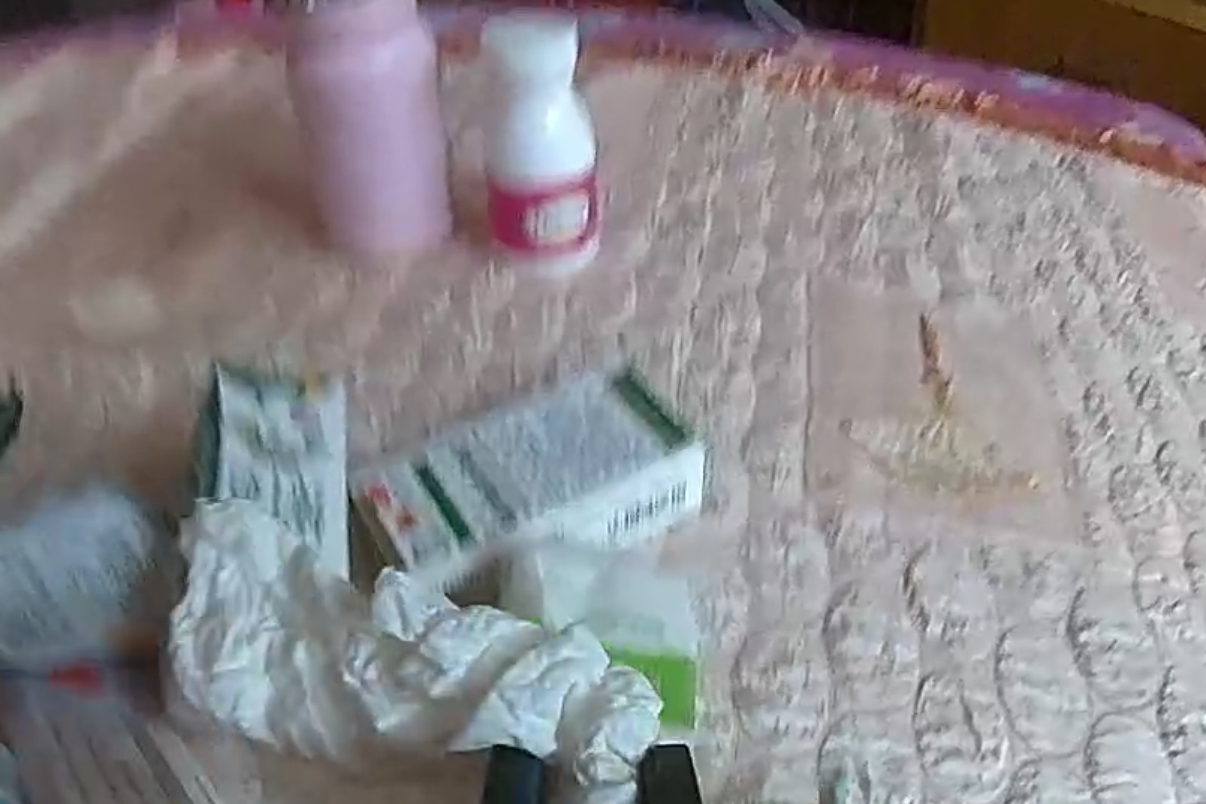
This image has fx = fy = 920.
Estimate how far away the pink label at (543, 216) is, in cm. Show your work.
Actual span ≈ 4.8 cm
Edge pixels: (489, 226), (598, 207)
Apparent span = √((598 - 489)² + (226 - 207)²) = 111 px
Depth = focal length · actual span / apparent span = 920 · 4.8 / 111 = 39.8 cm
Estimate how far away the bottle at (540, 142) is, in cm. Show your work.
Actual span ≈ 4.6 cm
Edge pixels: (485, 146), (595, 140)
Apparent span = √((595 - 485)² + (146 - 140)²) = 110 px
Depth = focal length · actual span / apparent span = 920 · 4.6 / 110 = 38.5 cm
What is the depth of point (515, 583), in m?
0.246
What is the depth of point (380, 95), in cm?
35.3
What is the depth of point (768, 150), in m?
0.469
